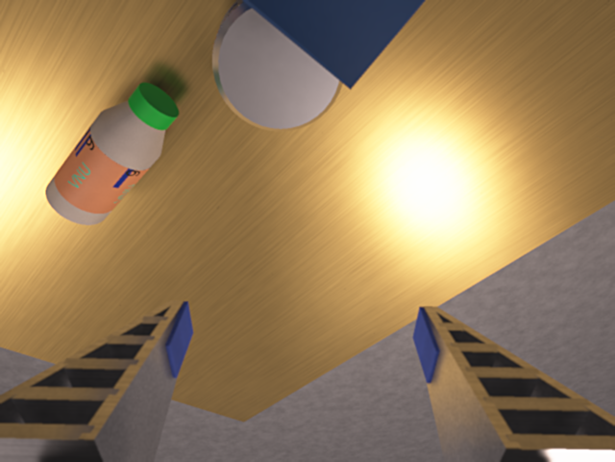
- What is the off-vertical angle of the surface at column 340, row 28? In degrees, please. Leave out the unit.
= 90
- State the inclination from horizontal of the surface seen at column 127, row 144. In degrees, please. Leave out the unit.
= 24
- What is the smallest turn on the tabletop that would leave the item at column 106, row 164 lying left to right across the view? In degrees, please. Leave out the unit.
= 44
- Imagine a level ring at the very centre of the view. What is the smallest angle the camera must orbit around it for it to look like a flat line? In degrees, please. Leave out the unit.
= 49
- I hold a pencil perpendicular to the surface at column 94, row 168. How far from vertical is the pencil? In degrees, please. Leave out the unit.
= 16
